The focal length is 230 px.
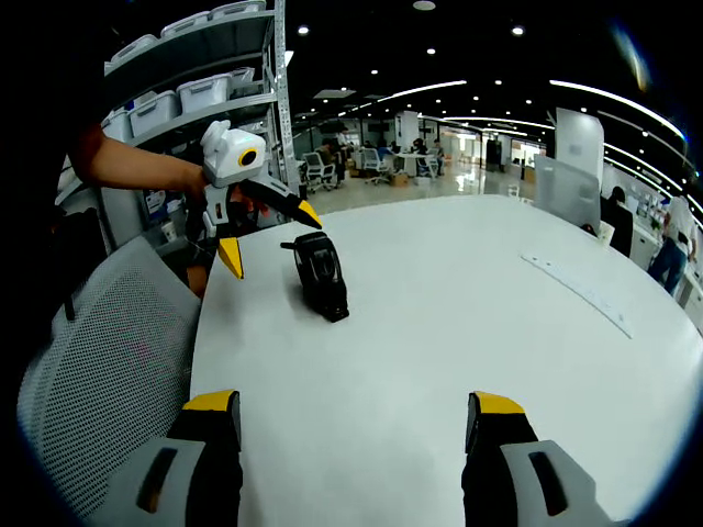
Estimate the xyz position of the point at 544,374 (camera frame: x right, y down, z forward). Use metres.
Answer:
(0.204, 0.103, 0.172)

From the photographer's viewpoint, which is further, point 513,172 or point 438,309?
point 513,172

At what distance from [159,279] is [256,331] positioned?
0.608ft

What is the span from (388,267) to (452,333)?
0.516 ft

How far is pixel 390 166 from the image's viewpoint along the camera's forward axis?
4253 millimetres

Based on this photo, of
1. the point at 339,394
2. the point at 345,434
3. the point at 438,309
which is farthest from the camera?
the point at 438,309

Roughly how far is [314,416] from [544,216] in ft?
3.105

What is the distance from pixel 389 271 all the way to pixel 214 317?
0.880 ft

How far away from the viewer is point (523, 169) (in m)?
4.030

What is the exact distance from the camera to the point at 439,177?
4.466 meters

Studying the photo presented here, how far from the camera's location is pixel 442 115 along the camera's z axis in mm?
4536

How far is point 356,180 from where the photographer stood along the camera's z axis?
4.613m

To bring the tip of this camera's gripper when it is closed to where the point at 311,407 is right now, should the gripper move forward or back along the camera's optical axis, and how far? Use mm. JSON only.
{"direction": "forward", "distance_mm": 53}

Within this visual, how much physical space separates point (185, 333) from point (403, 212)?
0.571 m

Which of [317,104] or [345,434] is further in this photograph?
[317,104]

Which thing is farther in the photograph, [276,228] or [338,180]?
[338,180]

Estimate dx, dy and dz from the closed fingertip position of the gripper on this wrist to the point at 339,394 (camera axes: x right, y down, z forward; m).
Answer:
(-0.017, 0.042, 0.065)

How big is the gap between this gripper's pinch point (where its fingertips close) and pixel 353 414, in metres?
0.070

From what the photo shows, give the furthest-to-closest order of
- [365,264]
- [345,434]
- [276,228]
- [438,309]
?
[276,228]
[365,264]
[438,309]
[345,434]

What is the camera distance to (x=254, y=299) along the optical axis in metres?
0.315

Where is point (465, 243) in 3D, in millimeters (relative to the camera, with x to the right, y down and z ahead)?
(225, -73, 434)

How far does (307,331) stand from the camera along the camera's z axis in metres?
0.259

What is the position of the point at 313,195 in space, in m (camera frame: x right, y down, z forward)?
(-0.715, -1.445, 3.823)

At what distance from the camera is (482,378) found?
0.188 m

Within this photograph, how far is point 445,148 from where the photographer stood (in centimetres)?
466.9

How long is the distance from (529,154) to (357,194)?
455.3 cm

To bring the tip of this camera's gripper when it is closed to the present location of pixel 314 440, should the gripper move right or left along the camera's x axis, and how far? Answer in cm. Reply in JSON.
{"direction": "left", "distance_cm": 3.6}
